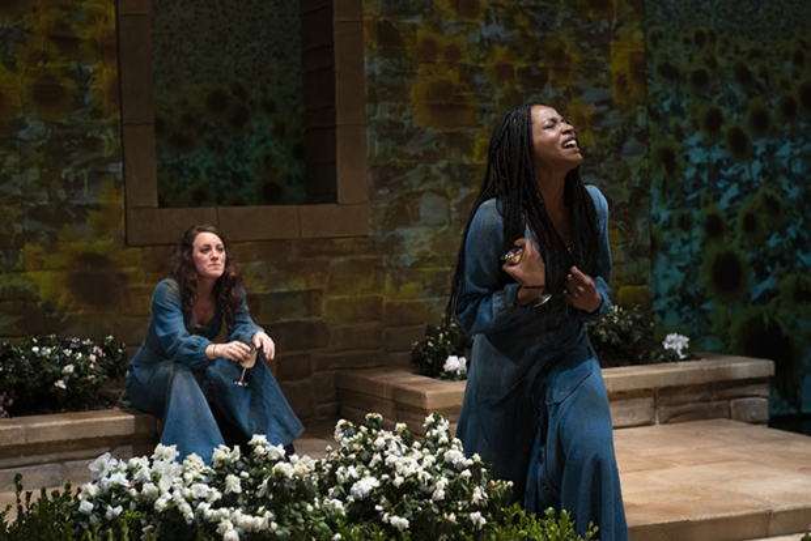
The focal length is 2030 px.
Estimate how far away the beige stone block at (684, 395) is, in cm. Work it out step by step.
Edge pixels: (657, 397), (712, 391)
True span ≈ 37.3 cm
Span in the image = sqrt((712 - 657)^2 + (397 - 391)^2) = 55 px
Depth = focal length * true span / span in the image = 2030 * 37.3 / 55 = 1376.7 cm
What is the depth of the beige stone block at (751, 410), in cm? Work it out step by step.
Edge pixels: (729, 410), (768, 410)
True span ≈ 26.9 cm
Span in the image = 768 - 729 = 39 px
Depth = focal length * true span / span in the image = 2030 * 26.9 / 39 = 1400.2 cm
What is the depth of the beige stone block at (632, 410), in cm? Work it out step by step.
Edge pixels: (610, 413), (655, 410)
True span ≈ 29.4 cm
Span in the image = sqrt((655 - 610)^2 + (413 - 410)^2) = 45 px
Depth = focal length * true span / span in the image = 2030 * 29.4 / 45 = 1326.3 cm
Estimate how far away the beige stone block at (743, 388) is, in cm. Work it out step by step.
Edge pixels: (713, 390), (769, 388)
True span ≈ 38.8 cm
Span in the image = sqrt((769 - 713)^2 + (390 - 388)^2) = 56 px
Depth = focal length * true span / span in the image = 2030 * 38.8 / 56 = 1406.5 cm
